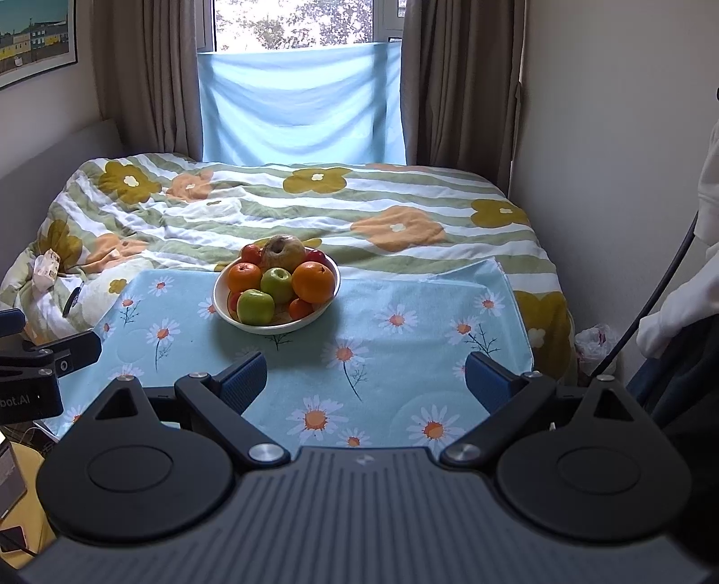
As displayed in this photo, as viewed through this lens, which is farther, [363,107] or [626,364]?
[363,107]

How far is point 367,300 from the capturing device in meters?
0.51

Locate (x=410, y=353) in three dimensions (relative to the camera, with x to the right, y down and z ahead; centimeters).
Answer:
(6.2, 10.2, 43.0)

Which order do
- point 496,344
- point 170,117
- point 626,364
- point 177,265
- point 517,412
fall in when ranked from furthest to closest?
point 170,117 → point 177,265 → point 626,364 → point 496,344 → point 517,412

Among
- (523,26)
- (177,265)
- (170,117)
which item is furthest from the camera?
(170,117)

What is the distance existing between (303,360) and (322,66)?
1.53 metres

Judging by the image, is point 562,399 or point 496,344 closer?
point 562,399

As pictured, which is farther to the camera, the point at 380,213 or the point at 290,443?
the point at 380,213

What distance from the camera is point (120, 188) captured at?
1.10 m

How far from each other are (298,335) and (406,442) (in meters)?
0.21

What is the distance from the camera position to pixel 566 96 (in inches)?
34.99

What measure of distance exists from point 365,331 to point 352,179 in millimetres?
931

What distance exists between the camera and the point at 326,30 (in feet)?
4.38

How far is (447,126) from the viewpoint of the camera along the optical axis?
1435mm

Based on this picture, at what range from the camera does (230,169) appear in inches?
53.88

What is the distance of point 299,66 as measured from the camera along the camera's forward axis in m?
1.43

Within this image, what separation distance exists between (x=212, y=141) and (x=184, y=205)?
0.68 metres

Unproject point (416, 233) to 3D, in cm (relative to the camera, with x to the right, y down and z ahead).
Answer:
(15.8, -12.5, 98.6)

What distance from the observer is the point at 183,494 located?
0.04 metres

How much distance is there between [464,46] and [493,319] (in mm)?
1327

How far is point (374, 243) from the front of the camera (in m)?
0.94

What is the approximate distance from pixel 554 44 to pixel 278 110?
134.3cm

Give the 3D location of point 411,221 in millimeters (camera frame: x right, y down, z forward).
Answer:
(154, -171, 1042)
